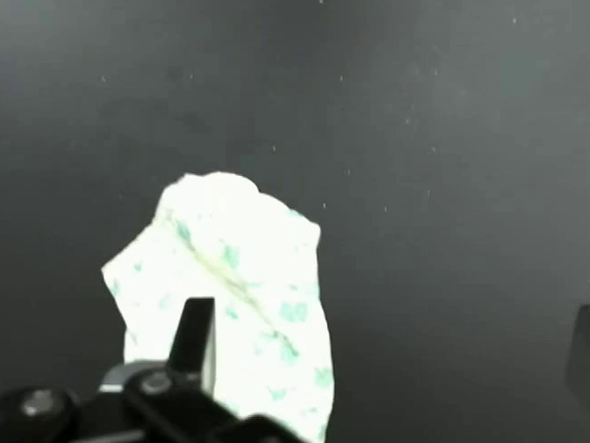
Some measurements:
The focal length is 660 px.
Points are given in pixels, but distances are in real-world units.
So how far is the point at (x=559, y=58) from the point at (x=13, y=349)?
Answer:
The point at (x=559, y=58) and the point at (x=13, y=349) are 459 millimetres apart.
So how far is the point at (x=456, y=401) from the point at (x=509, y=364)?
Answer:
The point at (x=456, y=401) and the point at (x=509, y=364) are 49 millimetres apart.
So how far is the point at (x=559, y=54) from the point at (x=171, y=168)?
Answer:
The point at (x=559, y=54) and the point at (x=171, y=168) are 301 millimetres apart.
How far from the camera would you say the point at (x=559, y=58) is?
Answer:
The z-distance from the camera to the point at (x=559, y=58) is 505 millimetres.
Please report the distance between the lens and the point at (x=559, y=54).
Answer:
The point at (x=559, y=54) has a depth from the camera of 505 millimetres.
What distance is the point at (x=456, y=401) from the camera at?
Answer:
From the viewpoint of this photo, the point at (x=456, y=401) is 490 millimetres away.
